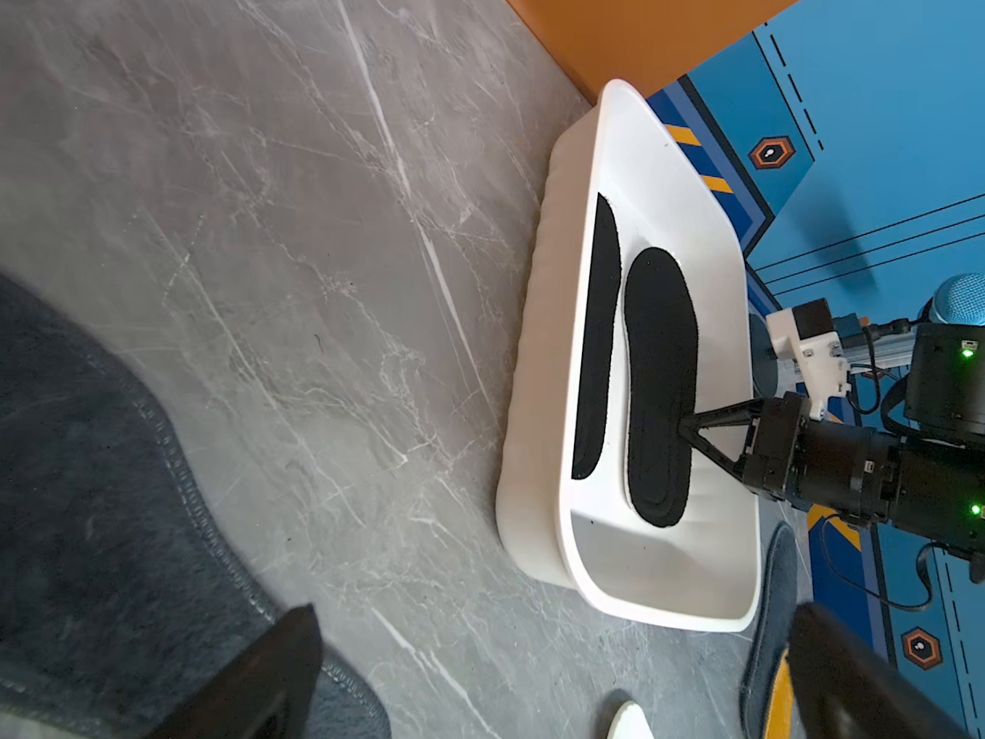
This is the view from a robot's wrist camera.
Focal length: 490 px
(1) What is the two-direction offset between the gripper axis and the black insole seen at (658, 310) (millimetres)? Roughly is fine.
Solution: Right 94 mm, then down 83 mm
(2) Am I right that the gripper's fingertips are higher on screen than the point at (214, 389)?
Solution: No
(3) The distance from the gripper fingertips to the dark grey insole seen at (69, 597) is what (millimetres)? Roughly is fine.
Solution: 168 mm
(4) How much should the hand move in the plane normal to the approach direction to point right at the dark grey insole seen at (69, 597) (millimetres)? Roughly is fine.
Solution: Left 156 mm, then down 46 mm
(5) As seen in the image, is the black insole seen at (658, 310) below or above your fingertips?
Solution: Above
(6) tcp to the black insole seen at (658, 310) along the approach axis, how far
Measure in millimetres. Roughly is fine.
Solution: 365 mm
